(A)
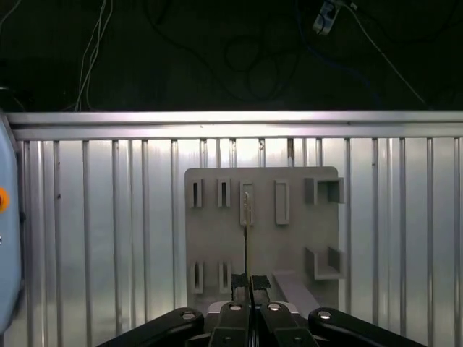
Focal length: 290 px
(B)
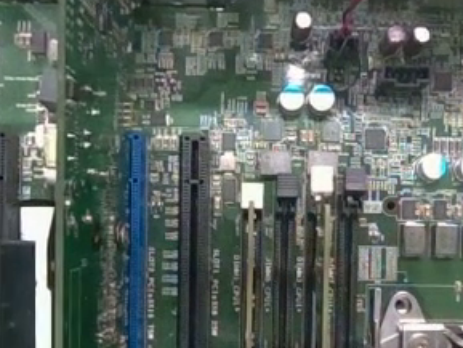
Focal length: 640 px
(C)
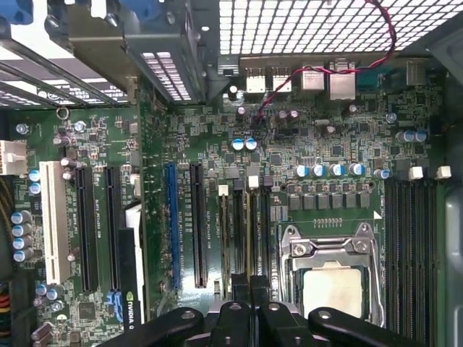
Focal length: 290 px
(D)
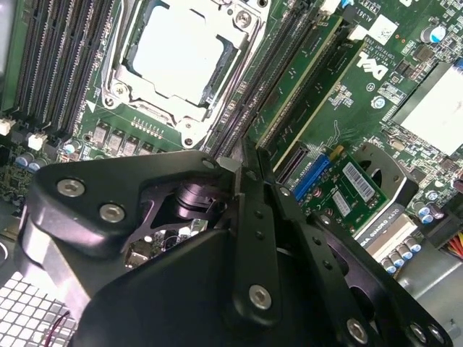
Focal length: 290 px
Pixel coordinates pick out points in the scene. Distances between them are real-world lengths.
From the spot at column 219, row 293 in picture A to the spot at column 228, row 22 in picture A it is 45.3 in.
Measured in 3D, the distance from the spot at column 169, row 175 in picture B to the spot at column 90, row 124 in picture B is 2.2 in.
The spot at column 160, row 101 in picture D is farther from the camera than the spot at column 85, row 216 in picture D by 4.3 in.
